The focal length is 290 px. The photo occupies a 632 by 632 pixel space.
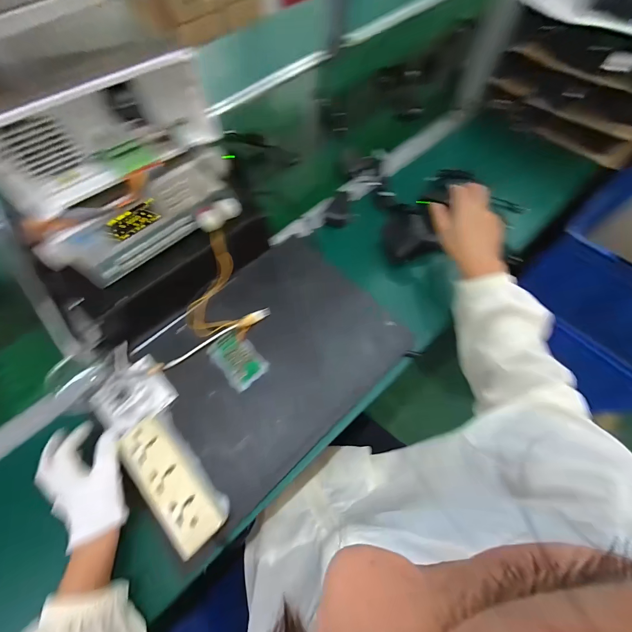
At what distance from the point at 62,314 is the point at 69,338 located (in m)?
0.043

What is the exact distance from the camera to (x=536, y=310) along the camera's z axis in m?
0.401

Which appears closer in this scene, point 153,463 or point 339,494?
point 153,463

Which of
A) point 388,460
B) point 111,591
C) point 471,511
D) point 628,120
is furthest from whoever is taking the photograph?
point 628,120

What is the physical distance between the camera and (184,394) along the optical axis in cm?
43.9

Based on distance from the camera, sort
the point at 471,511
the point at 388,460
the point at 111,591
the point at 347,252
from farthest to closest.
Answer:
1. the point at 347,252
2. the point at 388,460
3. the point at 111,591
4. the point at 471,511

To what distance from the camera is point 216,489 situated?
38.6 centimetres

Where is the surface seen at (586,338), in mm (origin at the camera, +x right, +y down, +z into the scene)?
(900, 74, 980)

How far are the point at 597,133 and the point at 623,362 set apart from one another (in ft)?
2.171

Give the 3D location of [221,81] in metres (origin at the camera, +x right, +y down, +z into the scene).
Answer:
(-0.333, -0.826, 1.037)

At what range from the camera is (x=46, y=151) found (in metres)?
0.287

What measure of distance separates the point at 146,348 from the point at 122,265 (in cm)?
14.1

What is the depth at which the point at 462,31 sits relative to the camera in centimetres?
80.7

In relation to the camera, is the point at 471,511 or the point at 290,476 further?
the point at 290,476

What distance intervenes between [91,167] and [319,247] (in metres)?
0.351

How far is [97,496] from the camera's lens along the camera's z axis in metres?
0.348

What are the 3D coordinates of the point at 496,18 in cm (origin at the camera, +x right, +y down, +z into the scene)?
(39.2, -64.6, 63.8)

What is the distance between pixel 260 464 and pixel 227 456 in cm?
4.6

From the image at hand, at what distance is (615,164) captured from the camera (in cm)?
68.5

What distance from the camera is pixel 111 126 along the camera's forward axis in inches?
12.41

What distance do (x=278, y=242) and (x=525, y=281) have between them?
99.0cm

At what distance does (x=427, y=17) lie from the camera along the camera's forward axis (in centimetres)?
86.3
